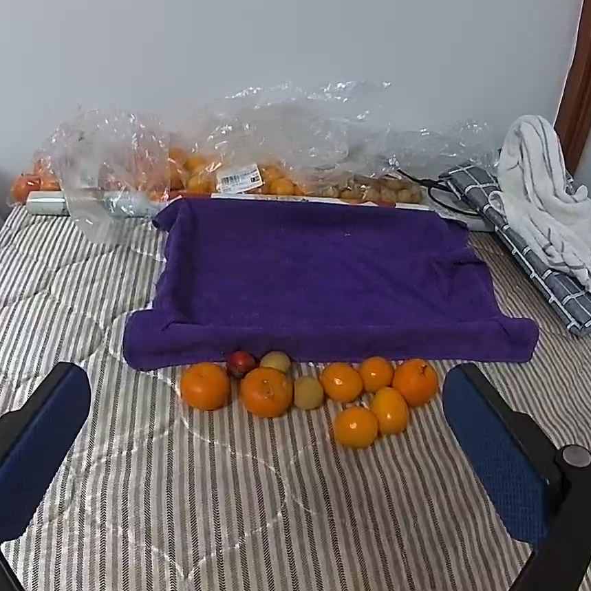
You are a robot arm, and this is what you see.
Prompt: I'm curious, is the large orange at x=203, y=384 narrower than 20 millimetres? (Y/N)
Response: N

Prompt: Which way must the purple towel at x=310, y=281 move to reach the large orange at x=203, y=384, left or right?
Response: left

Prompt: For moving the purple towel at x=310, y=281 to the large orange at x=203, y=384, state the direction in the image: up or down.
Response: down

